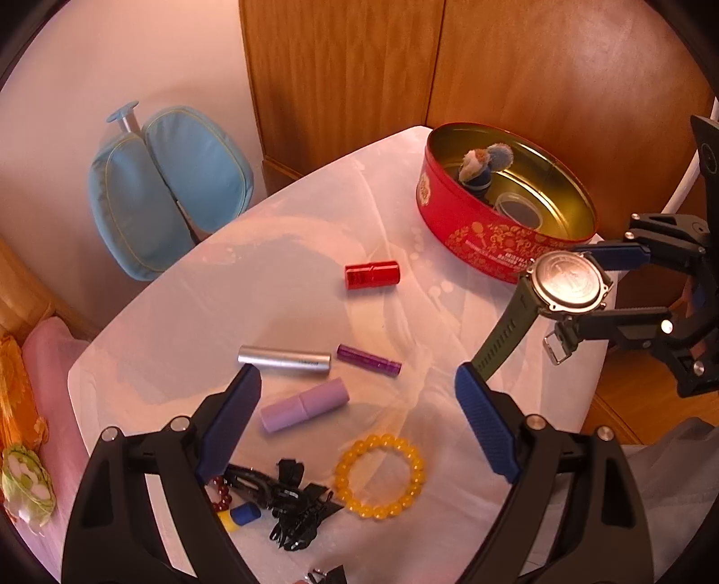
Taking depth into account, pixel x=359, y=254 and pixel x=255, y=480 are 0.25 m apart.
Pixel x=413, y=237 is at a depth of 0.33 m.
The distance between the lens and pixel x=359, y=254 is 0.31 m.
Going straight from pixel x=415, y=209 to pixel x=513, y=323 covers 0.28 m.
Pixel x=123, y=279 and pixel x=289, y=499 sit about 1.17 m from each other.
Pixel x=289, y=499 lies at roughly 0.15 m from the camera.
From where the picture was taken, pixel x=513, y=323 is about 0.10 m away.
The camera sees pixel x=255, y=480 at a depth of 0.17 m.
